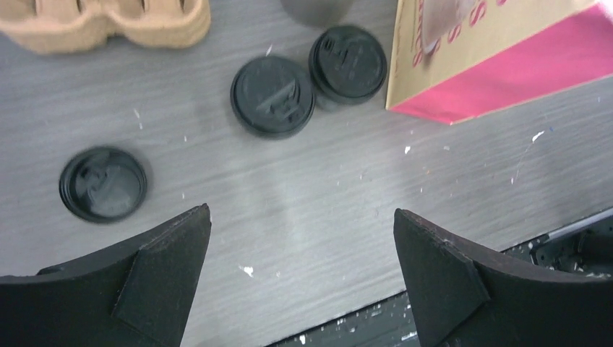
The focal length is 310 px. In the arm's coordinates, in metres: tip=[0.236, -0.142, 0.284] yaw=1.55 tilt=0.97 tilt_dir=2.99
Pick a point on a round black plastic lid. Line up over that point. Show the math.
Round black plastic lid: at (103, 178)
Spot straight below the gripper: (265, 206)
Gap right in the picture ≈ -0.197 m
Gap up in the picture ≈ 0.034 m
Picture right, in the arm's axes = (cos(yaw), sin(yaw)) = (cos(1.55), sin(1.55)) = (0.021, 1.000)
Picture up, in the arm's axes = (-sin(yaw), cos(yaw)) = (-1.000, 0.021)
Move = gap right · picture right + gap up · picture up = -0.197 · (0.021, 1.000) + 0.034 · (-1.000, 0.021) = (-0.038, -0.196) m
Target = tip + move = (0.236, -0.142) + (-0.038, -0.196) = (0.198, -0.338) m
Distance to move = √((-0.038)² + (-0.196)²) = 0.200 m
Already lined up (within 0.02 m)? 0.200 ≥ 0.02, so no
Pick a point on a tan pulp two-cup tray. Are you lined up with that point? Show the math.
Tan pulp two-cup tray: at (52, 25)
Spot straight below the gripper: (265, 206)
Gap right in the picture ≈ -0.220 m
Gap up in the picture ≈ 0.181 m
Picture right, in the arm's axes = (cos(yaw), sin(yaw)) = (cos(1.55), sin(1.55)) = (0.021, 1.000)
Picture up, in the arm's axes = (-sin(yaw), cos(yaw)) = (-1.000, 0.021)
Move = gap right · picture right + gap up · picture up = -0.220 · (0.021, 1.000) + 0.181 · (-1.000, 0.021) = (-0.186, -0.216) m
Target = tip + move = (0.236, -0.142) + (-0.186, -0.216) = (0.050, -0.358) m
Distance to move = √((-0.186)² + (-0.216)²) = 0.285 m
Lined up (within 0.02 m)? 0.285 ≥ 0.02, so no
